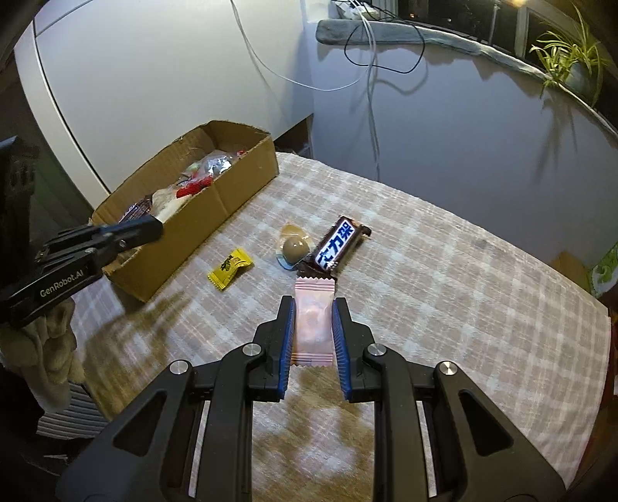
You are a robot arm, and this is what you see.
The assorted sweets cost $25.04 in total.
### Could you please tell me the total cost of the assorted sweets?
$25.04 in total.

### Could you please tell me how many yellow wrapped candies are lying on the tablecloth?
There is one yellow wrapped candy on the tablecloth.

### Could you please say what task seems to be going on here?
A robot seems to be picking up wrapped sweets from the table, perhaps to put them in the cardboard box.

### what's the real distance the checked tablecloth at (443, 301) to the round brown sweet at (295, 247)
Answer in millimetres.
Measured point to point, the checked tablecloth at (443, 301) and the round brown sweet at (295, 247) are 156 mm apart.

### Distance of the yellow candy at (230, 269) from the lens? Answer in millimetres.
From the lens, the yellow candy at (230, 269) is about 229 mm away.

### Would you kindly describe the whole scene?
A table with a light checked cloth holds several wrapped sweets and an open cardboard box with items inside. Black gripper jaws are in the foreground, and part of another robotic arm is visible on the left. Behind the table are a pale wall, some cables and a green potted plant.

